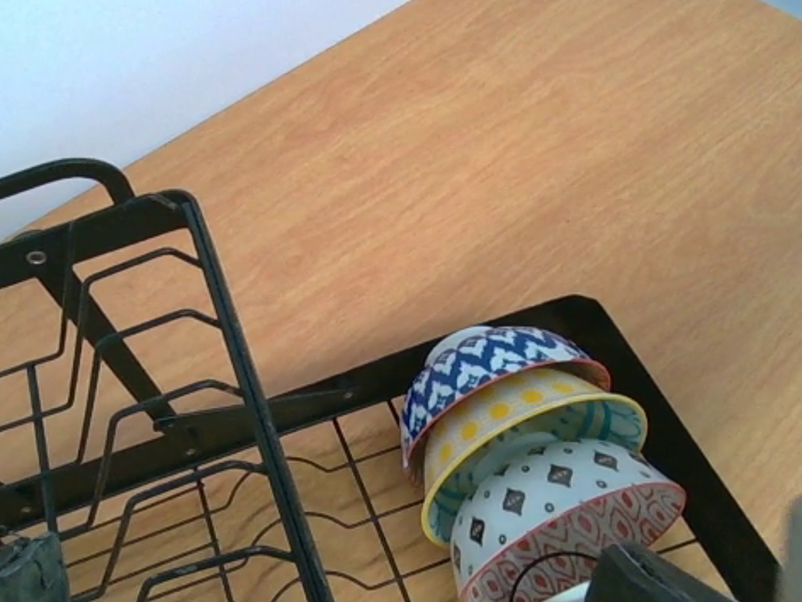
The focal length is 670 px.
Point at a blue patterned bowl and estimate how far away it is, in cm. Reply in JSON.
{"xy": [493, 354], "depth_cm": 31.6}
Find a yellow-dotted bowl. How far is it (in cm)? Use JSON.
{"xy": [542, 398], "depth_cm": 30.0}
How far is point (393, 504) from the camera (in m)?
0.401
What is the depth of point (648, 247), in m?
0.478
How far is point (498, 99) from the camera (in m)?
0.565
